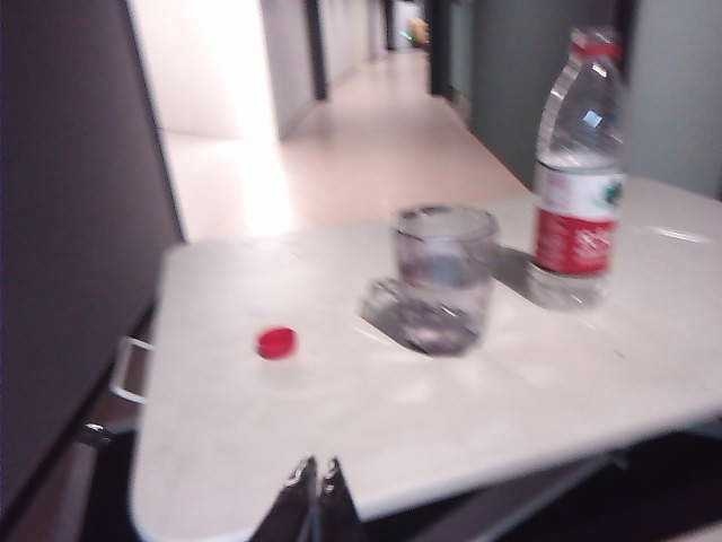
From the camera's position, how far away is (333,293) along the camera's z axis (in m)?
0.531

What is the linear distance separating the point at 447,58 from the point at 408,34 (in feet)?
5.394

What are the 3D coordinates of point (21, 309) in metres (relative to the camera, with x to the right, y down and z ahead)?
(-0.924, 0.100, 1.363)

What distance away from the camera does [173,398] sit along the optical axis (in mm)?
390

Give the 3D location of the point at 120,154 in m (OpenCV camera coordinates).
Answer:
(-0.980, -0.462, 2.015)

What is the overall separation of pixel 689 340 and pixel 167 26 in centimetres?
601.2

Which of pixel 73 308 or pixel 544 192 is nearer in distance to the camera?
pixel 544 192

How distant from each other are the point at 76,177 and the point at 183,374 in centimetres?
155.3

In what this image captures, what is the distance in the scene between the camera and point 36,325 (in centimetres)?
142.3

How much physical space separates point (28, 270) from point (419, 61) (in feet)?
26.487

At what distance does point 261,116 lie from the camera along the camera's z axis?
5.786 m

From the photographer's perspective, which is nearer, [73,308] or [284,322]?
[284,322]

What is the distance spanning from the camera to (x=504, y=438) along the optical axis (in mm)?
331

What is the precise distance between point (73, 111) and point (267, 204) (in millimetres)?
2103

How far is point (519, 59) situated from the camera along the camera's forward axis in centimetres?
360.5

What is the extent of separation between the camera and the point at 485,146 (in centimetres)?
481.6

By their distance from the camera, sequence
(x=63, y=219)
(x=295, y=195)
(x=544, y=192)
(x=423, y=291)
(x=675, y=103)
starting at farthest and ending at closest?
(x=295, y=195), (x=675, y=103), (x=63, y=219), (x=544, y=192), (x=423, y=291)

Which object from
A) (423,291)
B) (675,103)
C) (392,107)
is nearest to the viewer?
(423,291)

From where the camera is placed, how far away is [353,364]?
1.360 ft

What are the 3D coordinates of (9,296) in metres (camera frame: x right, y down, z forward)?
(-0.922, 0.062, 1.313)

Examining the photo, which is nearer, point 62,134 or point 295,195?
point 62,134

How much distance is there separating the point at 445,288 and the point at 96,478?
1.974 ft

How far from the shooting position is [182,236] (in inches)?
105.24
